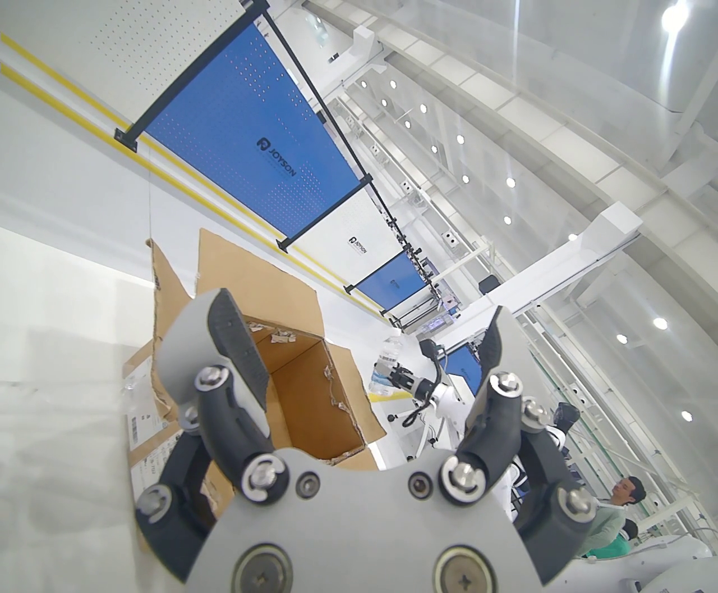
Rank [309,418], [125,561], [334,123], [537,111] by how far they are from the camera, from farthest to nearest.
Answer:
[537,111] → [334,123] → [309,418] → [125,561]

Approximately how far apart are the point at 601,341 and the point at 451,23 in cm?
1072.0

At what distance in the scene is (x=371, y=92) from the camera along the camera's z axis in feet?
34.637

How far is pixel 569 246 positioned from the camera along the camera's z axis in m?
6.231

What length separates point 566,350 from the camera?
7.850 meters

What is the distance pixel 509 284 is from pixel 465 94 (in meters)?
6.066

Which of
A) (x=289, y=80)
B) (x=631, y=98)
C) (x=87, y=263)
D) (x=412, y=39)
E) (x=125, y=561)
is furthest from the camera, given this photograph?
(x=412, y=39)

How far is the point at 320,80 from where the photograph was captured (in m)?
9.227

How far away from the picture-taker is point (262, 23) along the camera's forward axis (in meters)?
1.440

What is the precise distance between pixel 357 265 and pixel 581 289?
301.42 inches

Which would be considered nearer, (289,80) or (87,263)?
(87,263)

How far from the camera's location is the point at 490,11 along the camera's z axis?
6.659 m

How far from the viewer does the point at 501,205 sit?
898.5 cm

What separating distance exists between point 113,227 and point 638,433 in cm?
1096.0

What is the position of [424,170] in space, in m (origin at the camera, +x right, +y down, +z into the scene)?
(2.191, -4.681, 9.890)

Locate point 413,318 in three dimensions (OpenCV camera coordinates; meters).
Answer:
(1.097, 0.494, 6.135)

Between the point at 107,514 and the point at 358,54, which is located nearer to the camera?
the point at 107,514

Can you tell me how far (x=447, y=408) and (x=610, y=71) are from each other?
28.741 feet

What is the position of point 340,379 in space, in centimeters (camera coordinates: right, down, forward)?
(-5.2, 17.0, 54.9)

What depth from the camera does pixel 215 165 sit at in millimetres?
1955

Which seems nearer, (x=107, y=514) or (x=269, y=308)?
(x=107, y=514)

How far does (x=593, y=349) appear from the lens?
24.714 ft

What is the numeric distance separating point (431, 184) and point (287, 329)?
10630 millimetres
